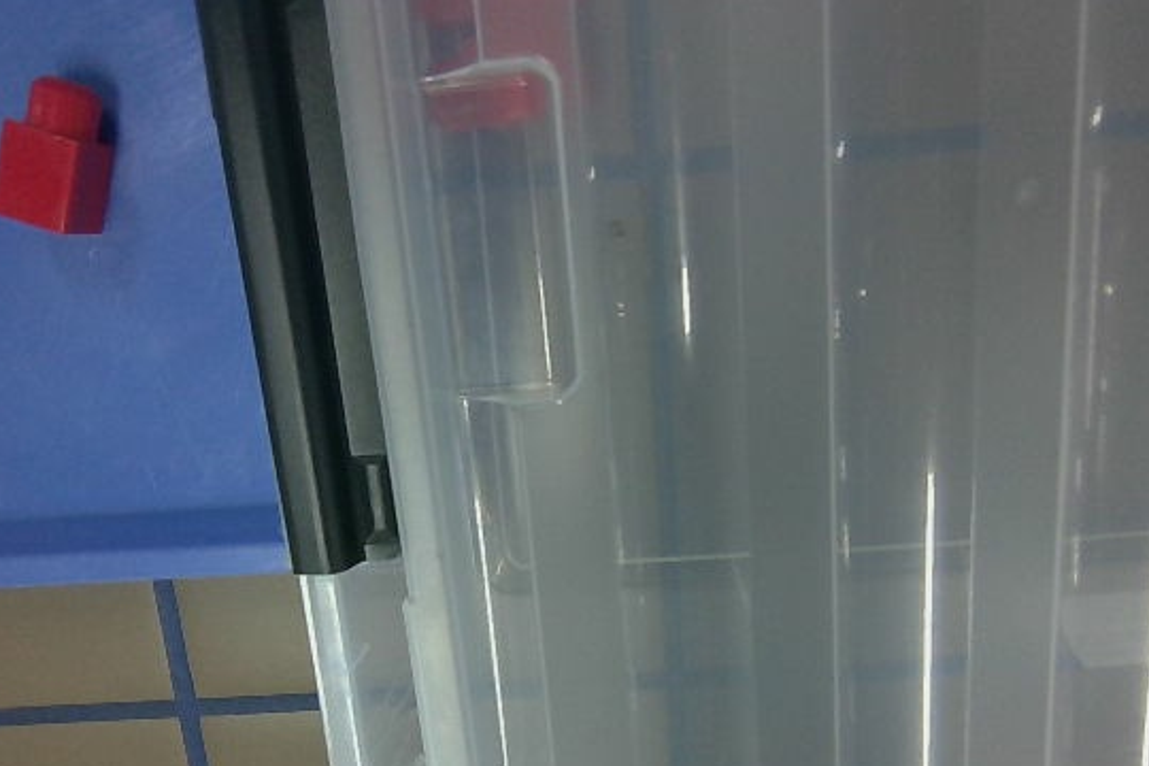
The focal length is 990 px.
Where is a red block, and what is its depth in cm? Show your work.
Position in the image: (52, 173)
Endpoints: (46, 230), (65, 80)
Apparent size = √((65 − 46)² + (230 − 80)²) = 151 px
True size ≈ 5.7 cm
Depth = focal length × true size ÷ apparent size = 990 × 5.7 ÷ 151 = 37.4 cm
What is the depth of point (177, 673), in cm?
47.3
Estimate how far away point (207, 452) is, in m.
0.433
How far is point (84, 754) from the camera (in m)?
0.490
